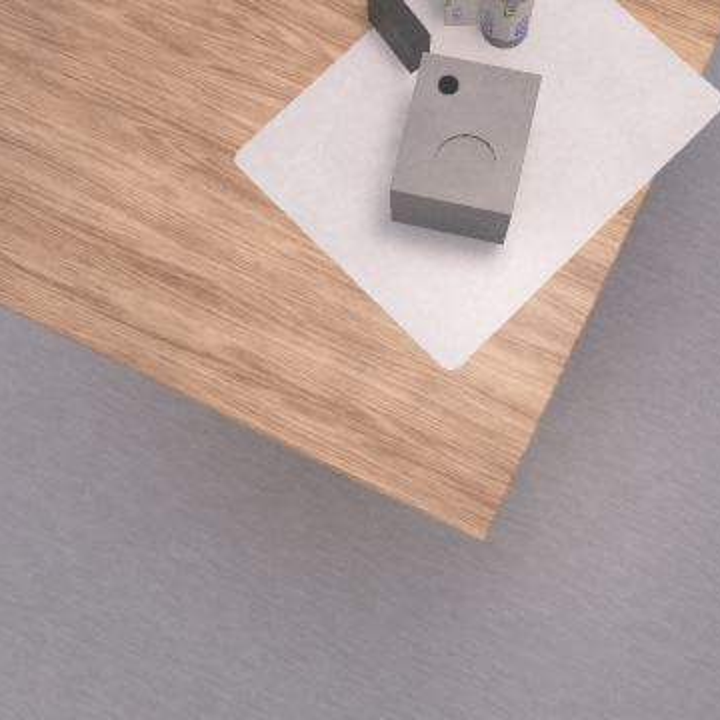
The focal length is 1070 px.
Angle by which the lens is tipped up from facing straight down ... 12 deg
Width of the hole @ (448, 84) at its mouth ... 18 mm
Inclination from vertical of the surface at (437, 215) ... 0 deg
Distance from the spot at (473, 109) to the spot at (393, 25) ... 113 mm
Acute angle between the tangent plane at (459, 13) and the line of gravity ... 0 deg
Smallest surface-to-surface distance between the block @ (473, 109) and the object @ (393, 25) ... 20 mm
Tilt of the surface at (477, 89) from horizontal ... 0 deg
